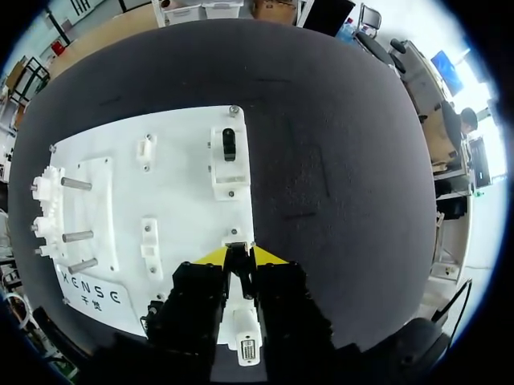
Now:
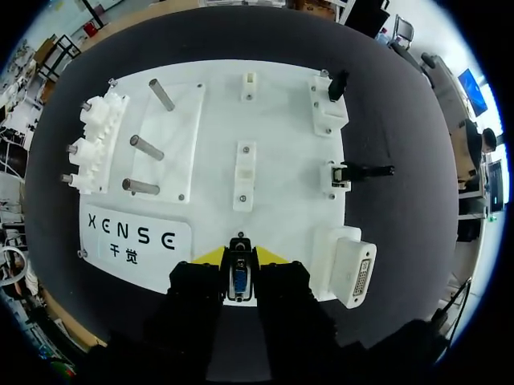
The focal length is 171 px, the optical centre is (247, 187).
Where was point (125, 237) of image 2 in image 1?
[88, 291]
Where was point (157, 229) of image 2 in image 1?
[105, 288]
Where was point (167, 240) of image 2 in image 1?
[114, 296]
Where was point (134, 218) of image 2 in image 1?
[90, 279]
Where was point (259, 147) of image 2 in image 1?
[160, 223]
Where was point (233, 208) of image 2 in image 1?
[148, 277]
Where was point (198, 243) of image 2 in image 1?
[134, 300]
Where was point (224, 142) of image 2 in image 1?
[132, 219]
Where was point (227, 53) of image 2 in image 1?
[137, 105]
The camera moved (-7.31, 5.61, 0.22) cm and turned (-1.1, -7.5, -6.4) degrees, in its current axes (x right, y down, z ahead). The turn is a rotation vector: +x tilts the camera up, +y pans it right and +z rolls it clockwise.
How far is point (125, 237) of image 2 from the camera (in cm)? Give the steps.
Match in image 1: (88, 291)
Lens distortion: too large to triangulate
Estimated depth: about 12.9 cm
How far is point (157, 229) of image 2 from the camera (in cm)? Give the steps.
Match in image 1: (105, 288)
Lens distortion: too large to triangulate
Estimated depth: about 13.2 cm
